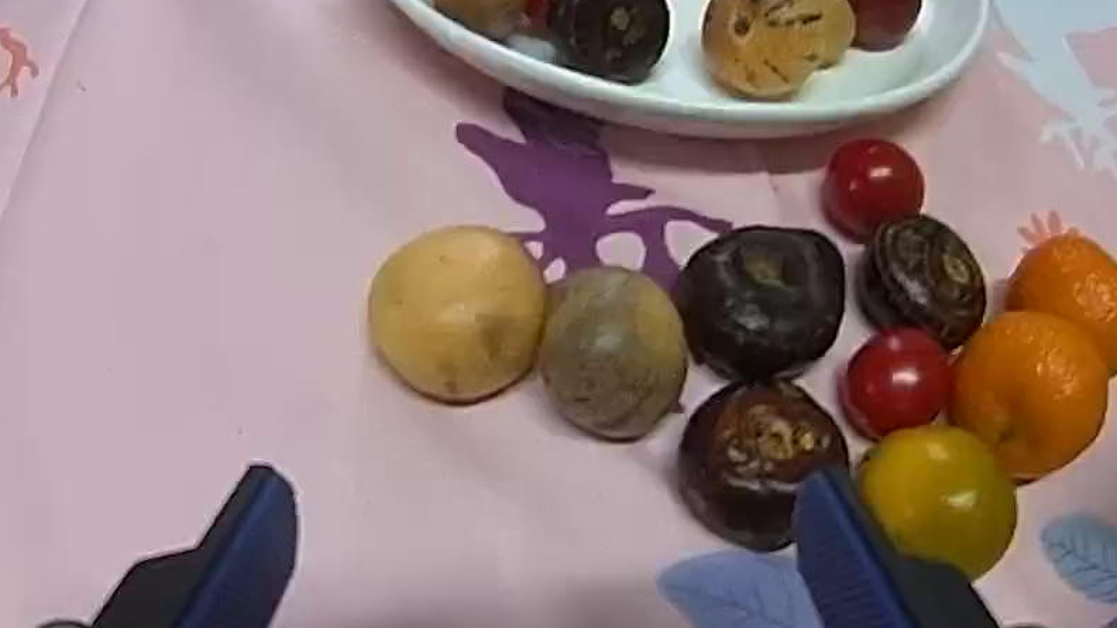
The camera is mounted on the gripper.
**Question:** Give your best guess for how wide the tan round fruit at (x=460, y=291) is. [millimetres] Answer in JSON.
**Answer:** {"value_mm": 43}

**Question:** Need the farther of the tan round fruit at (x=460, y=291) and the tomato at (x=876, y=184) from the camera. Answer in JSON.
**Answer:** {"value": "tomato"}

